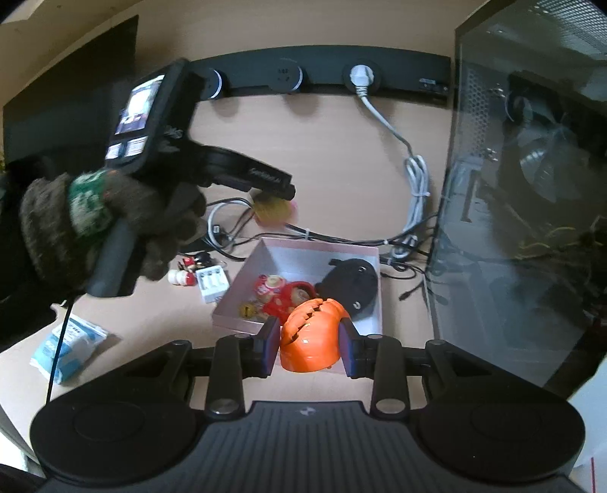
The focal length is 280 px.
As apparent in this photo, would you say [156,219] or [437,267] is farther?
[437,267]

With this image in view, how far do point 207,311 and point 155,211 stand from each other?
253mm

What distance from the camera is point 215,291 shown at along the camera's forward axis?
416 mm

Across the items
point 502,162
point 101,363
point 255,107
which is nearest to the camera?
point 502,162

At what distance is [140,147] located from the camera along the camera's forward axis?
15.4cm

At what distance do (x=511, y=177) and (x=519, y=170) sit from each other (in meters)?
0.01

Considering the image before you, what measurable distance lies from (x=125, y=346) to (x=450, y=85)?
61.2cm

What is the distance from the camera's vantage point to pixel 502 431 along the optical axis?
1.60 inches

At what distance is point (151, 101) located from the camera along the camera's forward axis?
15.5 centimetres

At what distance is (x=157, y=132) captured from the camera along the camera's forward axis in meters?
0.15

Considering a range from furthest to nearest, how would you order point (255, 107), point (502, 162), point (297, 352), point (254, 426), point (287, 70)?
point (255, 107)
point (287, 70)
point (502, 162)
point (297, 352)
point (254, 426)

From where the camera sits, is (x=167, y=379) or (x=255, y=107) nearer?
(x=167, y=379)

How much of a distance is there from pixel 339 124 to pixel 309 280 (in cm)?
26.0

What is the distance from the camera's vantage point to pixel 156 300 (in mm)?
413

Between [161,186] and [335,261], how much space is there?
0.26 metres

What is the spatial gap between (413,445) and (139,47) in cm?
70.7

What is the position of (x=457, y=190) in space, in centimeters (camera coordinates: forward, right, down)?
(35.0, 20.8, -9.5)

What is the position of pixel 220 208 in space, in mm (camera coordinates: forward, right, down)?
(558, -179, -103)

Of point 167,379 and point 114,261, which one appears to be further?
point 114,261

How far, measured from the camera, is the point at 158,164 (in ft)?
0.54

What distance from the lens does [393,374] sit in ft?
0.23

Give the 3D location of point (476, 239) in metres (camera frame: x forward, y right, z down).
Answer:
(0.279, 0.189, -0.021)

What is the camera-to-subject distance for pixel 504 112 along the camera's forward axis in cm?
19.8
